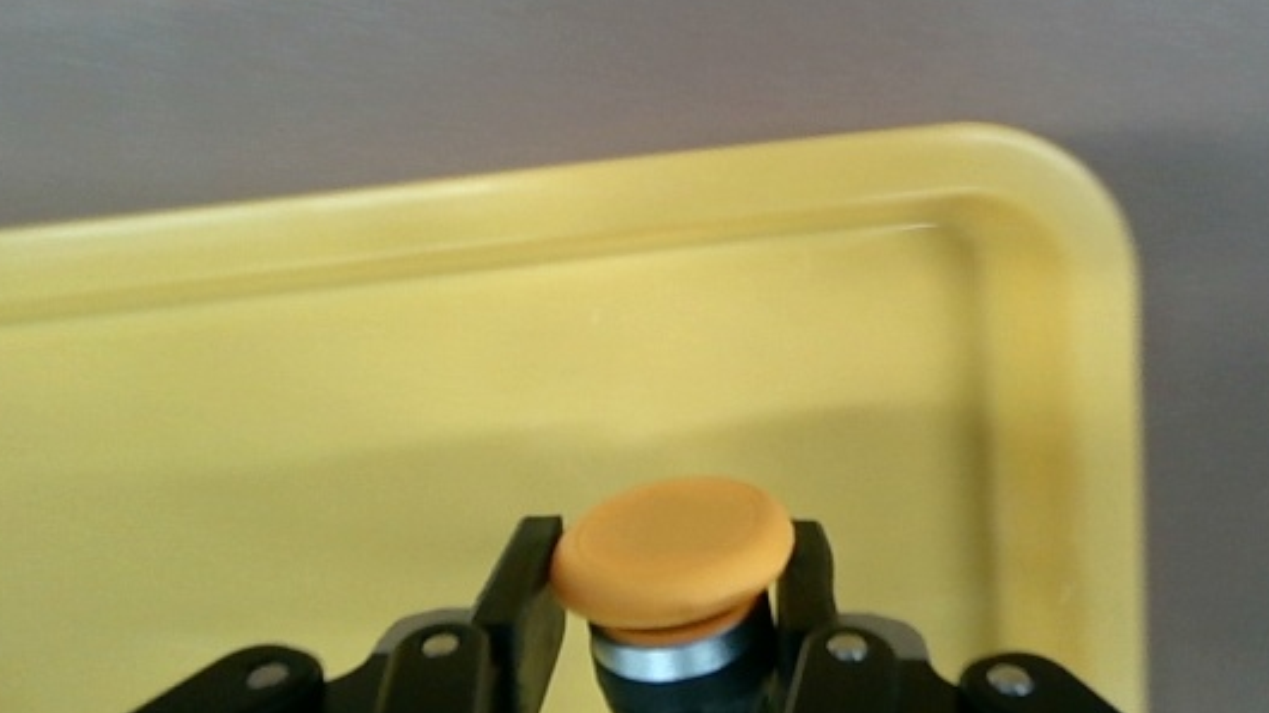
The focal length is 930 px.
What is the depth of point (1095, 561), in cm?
20.5
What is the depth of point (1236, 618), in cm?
23.8
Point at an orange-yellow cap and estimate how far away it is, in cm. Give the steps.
Pixel: (669, 561)
Edges: (553, 571), (791, 549)
Size in pixels = √((791 - 553)² + (571 - 549)²) = 239 px
Actual size ≈ 3.6 cm
Depth = focal length · actual size / size in pixels = 930 · 3.6 / 239 = 14.0 cm
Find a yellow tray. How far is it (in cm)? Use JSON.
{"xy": [264, 422], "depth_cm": 21.3}
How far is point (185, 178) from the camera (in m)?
0.204
